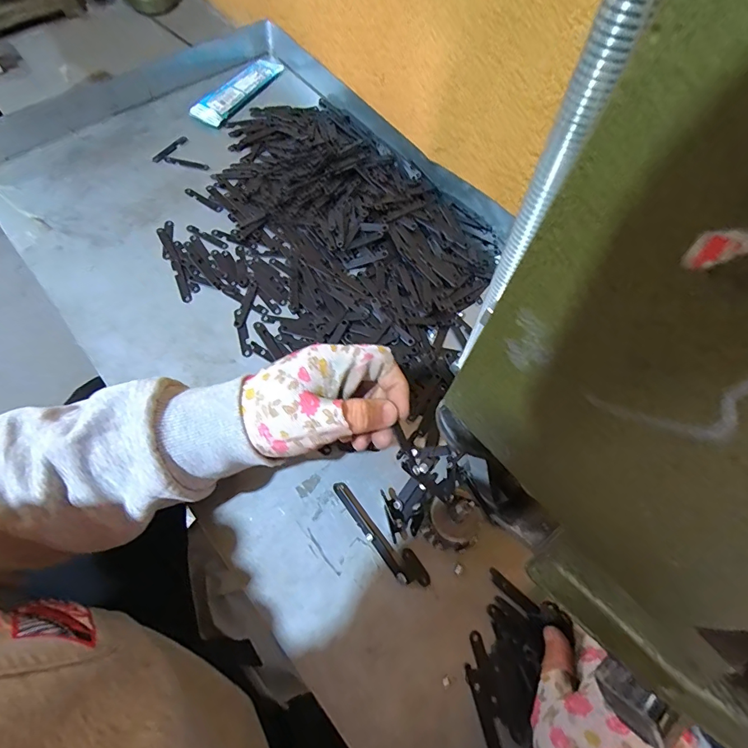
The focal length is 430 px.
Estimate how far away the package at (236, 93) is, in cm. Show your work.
Opposite edges: (200, 121), (271, 60)
Actual size ~ 11.8 cm
Size in the image = sqrt((271 - 200)**2 + (121 - 60)**2) = 94 px
Distance = focal length * actual size / size in the image = 430 * 11.8 / 94 = 54.0 cm
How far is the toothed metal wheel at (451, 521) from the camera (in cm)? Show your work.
Opposite edges: (423, 522), (482, 521)
Actual size ~ 4.6 cm
Size in the image = sqrt((482 - 423)**2 + (522 - 521)**2) = 59 px
Distance = focal length * actual size / size in the image = 430 * 4.6 / 59 = 33.5 cm
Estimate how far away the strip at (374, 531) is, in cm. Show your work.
Opposite edges: (335, 483), (410, 583)
Actual size ~ 9.6 cm
Size in the image = sqrt((410 - 335)**2 + (583 - 483)**2) = 125 px
Distance = focal length * actual size / size in the image = 430 * 9.6 / 125 = 33.0 cm
